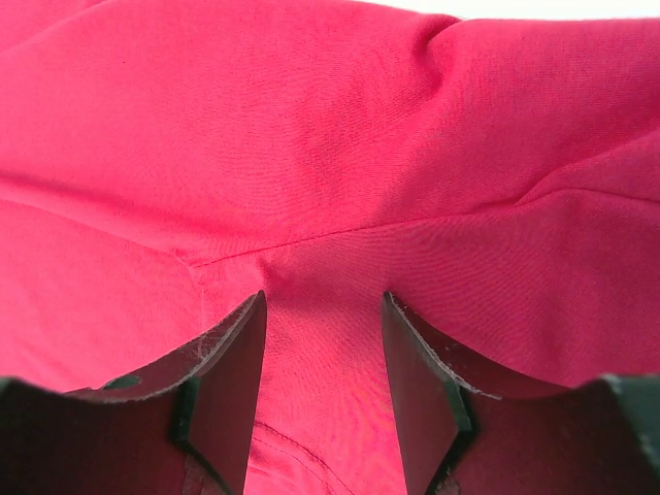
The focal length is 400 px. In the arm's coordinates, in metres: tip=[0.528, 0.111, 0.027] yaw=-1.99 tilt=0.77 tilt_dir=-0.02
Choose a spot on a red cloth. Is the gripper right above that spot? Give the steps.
Red cloth: pixel (324, 155)
Where the gripper would land: (330, 298)
Offset right in the picture ≈ -0.002 m
Offset up in the picture ≈ 0.054 m
Picture right, in the arm's axes = (cos(yaw), sin(yaw)) = (cos(-1.99), sin(-1.99)) = (-0.407, -0.913)
Picture up, in the arm's axes = (-sin(yaw), cos(yaw)) = (0.913, -0.407)
Move = offset right × picture right + offset up × picture up = -0.002 × (-0.407, -0.913) + 0.054 × (0.913, -0.407) = (0.050, -0.020) m
Goal = tip + move = (0.528, 0.111) + (0.050, -0.020) = (0.578, 0.091) m
Distance to move = √(0.050² + (-0.020)²) = 0.054 m
Lined up (within 0.02 m)? 0.054 ≥ 0.02, so no
